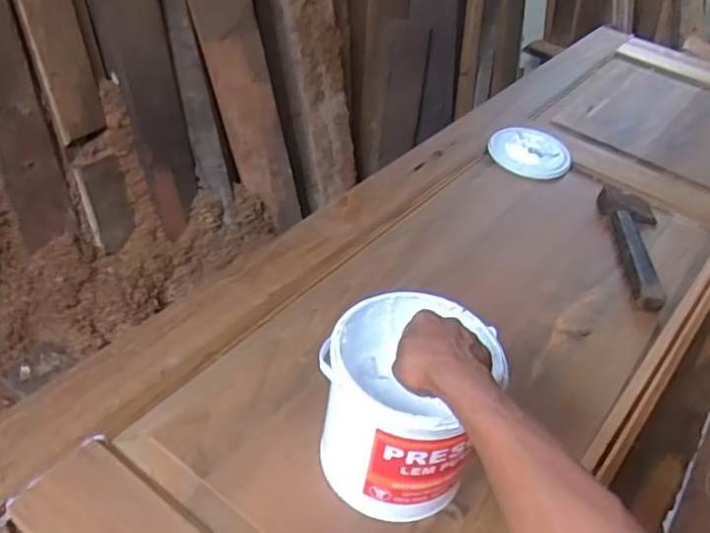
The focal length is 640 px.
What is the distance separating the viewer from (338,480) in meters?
0.736

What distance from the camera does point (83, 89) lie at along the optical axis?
1131mm

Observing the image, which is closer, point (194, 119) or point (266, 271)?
point (266, 271)

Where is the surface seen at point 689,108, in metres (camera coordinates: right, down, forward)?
(0.819, -0.386, 1.559)

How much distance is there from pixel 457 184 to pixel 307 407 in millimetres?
597

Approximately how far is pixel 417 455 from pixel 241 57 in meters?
0.892

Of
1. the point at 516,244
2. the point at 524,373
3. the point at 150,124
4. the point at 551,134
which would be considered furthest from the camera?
the point at 551,134

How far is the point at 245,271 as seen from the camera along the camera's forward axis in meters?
1.013

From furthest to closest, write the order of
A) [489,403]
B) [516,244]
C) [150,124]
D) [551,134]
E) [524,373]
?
1. [551,134]
2. [150,124]
3. [516,244]
4. [524,373]
5. [489,403]

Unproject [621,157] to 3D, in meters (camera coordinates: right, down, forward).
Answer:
(0.578, -0.237, 1.382)

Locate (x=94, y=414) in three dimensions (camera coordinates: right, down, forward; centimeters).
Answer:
(-31.7, 18.0, 77.5)

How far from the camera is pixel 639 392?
743 mm

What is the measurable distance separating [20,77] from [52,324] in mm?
428

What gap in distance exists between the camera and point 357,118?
65.70 inches

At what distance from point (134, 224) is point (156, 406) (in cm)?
59.1

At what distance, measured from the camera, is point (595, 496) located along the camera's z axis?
40.2 centimetres

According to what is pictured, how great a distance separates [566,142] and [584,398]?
28.72 inches

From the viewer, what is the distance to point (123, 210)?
1.262m

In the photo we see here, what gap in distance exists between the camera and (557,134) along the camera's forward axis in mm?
1416

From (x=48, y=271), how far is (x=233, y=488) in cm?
63.7

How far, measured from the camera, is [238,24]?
1.218 m

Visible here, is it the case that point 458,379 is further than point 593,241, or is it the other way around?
point 593,241

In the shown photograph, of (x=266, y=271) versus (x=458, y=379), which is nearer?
(x=458, y=379)
